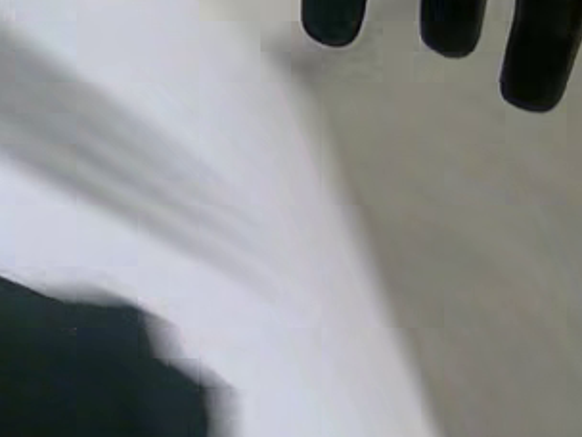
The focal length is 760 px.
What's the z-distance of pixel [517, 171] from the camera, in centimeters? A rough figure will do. about 74 cm
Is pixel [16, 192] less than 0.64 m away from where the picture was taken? yes
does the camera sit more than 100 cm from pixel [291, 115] no
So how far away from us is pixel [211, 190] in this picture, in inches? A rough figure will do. about 22 in
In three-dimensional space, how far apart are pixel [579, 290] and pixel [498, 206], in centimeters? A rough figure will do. about 12 cm
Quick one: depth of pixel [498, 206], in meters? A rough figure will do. about 0.74 m
